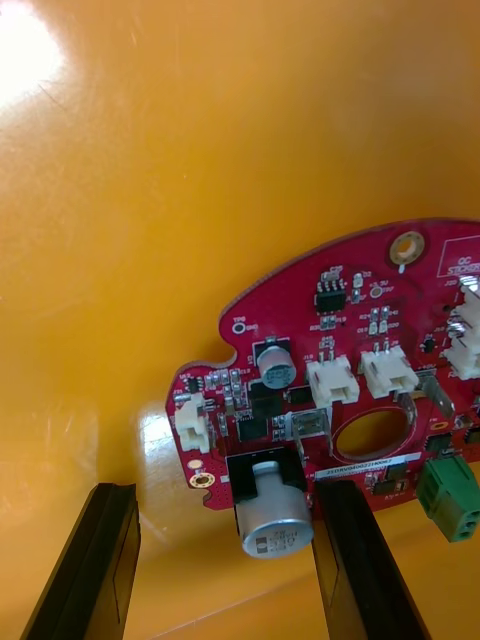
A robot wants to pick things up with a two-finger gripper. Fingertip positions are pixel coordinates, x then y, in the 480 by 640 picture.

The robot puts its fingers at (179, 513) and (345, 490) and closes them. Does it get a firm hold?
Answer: Yes

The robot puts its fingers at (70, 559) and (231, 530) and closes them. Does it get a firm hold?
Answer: No

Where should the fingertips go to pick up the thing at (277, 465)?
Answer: [[183, 498], [344, 473]]

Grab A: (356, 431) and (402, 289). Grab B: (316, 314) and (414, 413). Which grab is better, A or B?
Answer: A

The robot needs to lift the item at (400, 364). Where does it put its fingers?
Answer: [[354, 415], [382, 318]]

